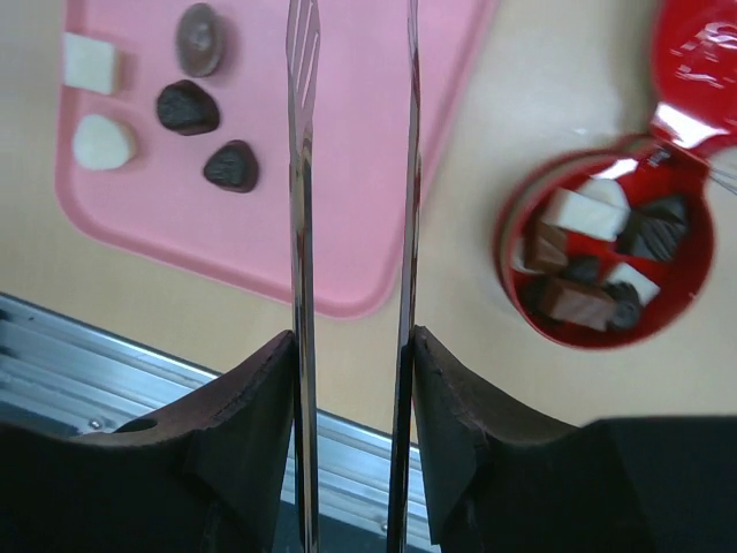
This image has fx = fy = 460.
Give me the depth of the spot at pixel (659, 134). I'd say 23.3 centimetres.
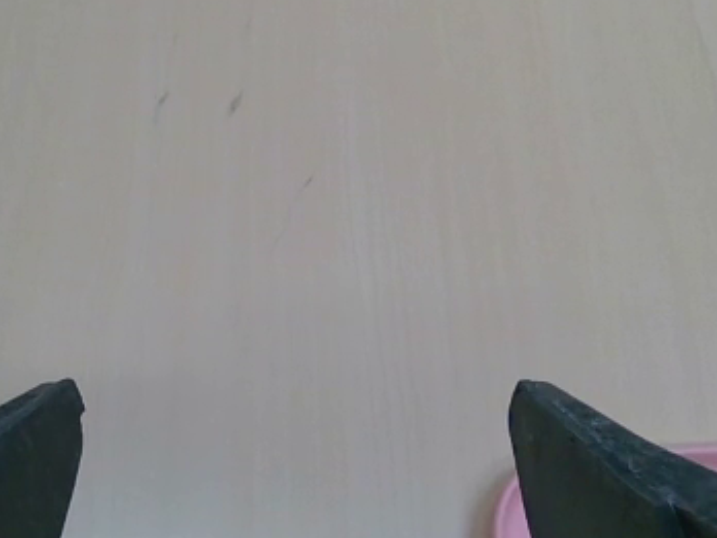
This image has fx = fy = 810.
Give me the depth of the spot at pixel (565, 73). I'd say 42.1 centimetres.
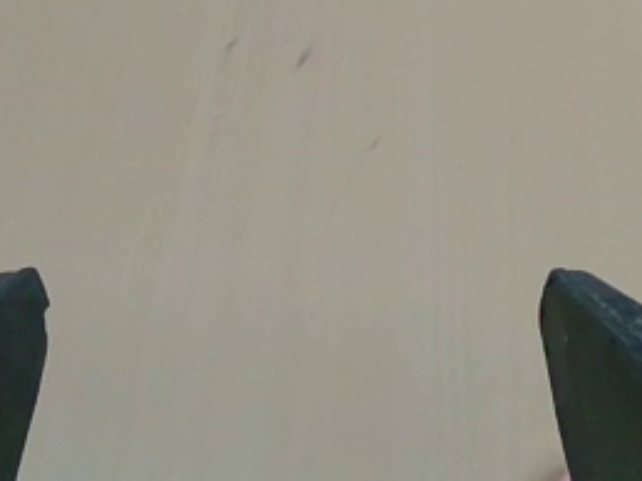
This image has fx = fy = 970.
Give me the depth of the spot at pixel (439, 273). I'd say 38.4 centimetres.
